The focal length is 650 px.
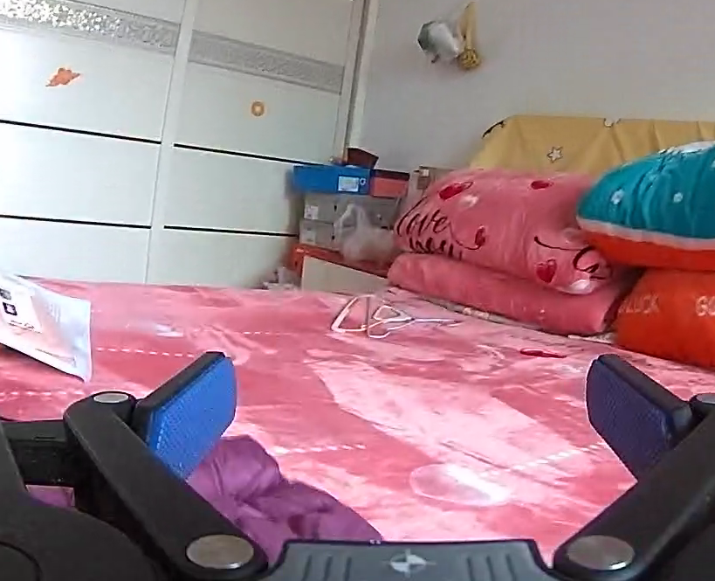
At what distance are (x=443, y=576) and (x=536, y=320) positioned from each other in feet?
3.002

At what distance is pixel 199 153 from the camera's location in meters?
2.498

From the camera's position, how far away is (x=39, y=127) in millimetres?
2092

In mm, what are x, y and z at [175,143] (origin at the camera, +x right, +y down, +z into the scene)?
(-725, -558, 2424)

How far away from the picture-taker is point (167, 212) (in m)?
2.470

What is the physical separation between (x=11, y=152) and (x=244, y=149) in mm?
962

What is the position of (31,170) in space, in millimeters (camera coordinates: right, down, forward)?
(-1195, -402, 2115)

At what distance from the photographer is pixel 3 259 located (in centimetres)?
210.6

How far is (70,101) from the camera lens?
84.19 inches

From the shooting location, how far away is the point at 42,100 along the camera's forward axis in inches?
81.55

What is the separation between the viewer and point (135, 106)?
229.4cm

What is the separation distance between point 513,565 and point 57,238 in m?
2.450

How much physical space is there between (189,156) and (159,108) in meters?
0.228

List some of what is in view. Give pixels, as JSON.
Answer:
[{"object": "pink bedspread", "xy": [416, 405]}]

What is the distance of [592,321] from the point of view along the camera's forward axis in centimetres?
86.9
